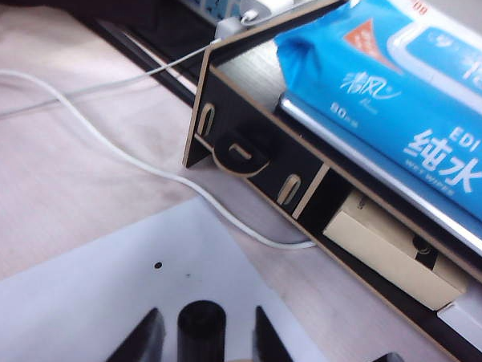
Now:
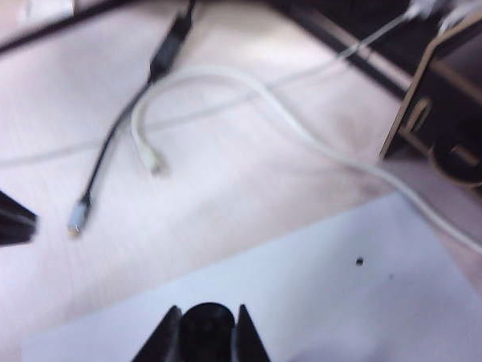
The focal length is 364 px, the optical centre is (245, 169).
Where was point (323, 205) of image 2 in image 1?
[124, 213]
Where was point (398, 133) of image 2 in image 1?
[194, 139]
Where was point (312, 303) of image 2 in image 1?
[104, 314]
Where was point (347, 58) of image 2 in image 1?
[154, 76]
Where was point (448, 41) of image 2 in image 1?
[222, 51]
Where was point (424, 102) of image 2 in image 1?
[208, 106]
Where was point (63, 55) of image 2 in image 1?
out of view
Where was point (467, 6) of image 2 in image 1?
hidden
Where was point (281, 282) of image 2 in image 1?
[68, 298]
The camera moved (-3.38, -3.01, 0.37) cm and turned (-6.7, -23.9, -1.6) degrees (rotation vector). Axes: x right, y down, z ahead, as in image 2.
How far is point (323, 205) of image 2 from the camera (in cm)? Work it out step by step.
In image 1: (124, 213)
Lens distortion: small
Corrected for the turn = (124, 213) rotated by (6.7, 23.9, 1.6) degrees = (280, 167)
Shift in x = 280 - 323 = -43 px
Pixels from centre = 280 - 245 = 35 px
Depth = (focal length · move right - pixels from centre · move ahead) / shift = (364 · (-3.38) - 35 · 0.37) / (-43) = (-1230.32 - 12.95) / (-43) = -1243.27 / (-43) = 28.9 cm
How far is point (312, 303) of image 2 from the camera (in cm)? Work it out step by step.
In image 1: (104, 314)
Lens distortion: small
Corrected for the turn = (104, 314) rotated by (6.7, 23.9, 1.6) degrees = (262, 257)
Shift in x = 262 - 312 = -50 px
Pixels from centre = 262 - 245 = 17 px
Depth = (focal length · move right - pixels from centre · move ahead) / shift = (364 · (-3.38) - 17 · 0.37) / (-50) = (-1230.32 - 6.29) / (-50) = -1236.61 / (-50) = 24.7 cm
